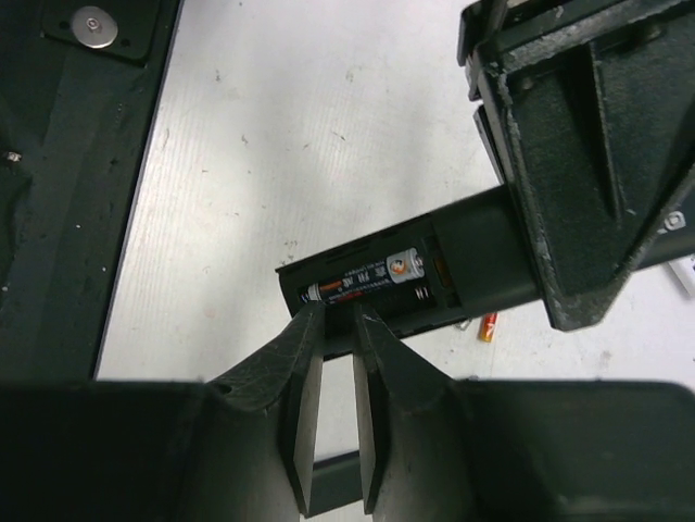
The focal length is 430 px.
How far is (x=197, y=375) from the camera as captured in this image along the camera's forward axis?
12.52 inches

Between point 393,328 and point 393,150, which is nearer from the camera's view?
point 393,328

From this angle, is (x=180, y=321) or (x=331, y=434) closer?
(x=180, y=321)

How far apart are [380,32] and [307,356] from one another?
1.140 feet

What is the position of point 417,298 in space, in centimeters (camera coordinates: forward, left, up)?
(14.5, -2.4, -1.3)

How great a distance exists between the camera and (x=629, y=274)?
0.119 m

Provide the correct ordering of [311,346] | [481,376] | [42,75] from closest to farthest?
1. [311,346]
2. [42,75]
3. [481,376]

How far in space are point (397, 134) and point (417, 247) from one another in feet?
0.815

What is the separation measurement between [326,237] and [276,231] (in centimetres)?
4.0

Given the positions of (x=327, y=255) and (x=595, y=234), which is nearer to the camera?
(x=595, y=234)

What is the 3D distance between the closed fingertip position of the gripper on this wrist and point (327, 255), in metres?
0.021

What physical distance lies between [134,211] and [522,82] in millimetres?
285

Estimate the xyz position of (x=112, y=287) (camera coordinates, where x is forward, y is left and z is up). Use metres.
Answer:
(0.306, 0.168, -0.020)

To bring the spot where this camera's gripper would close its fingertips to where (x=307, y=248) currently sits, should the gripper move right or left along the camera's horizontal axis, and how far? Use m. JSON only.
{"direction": "left", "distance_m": 0.027}

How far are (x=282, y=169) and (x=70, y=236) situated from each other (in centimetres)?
16.0

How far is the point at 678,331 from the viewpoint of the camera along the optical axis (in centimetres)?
43.9

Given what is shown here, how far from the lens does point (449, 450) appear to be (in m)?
0.036

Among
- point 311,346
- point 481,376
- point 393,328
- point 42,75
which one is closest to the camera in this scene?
point 311,346

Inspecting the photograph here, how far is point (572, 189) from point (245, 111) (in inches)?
10.89

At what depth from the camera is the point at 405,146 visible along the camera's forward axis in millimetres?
367

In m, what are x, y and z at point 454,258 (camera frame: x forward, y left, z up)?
(0.137, -0.035, 0.000)

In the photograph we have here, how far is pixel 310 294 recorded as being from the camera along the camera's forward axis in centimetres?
15.3

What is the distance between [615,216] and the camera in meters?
0.116

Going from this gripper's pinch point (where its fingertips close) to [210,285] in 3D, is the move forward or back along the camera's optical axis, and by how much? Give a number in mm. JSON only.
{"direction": "forward", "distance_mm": 173}

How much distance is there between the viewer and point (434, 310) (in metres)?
0.143

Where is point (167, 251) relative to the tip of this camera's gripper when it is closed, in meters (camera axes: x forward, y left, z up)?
(0.167, 0.129, 0.024)

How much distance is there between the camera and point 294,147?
34.3 centimetres
